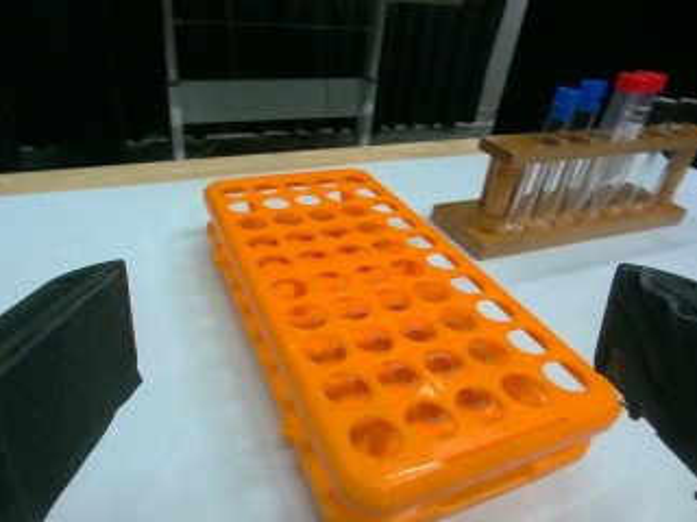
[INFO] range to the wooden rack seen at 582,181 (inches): 15.4
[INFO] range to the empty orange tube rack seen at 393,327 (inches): 8.5
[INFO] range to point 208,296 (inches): 11.6
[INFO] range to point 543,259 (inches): 15.0
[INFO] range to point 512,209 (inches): 15.0
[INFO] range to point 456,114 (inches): 107.5
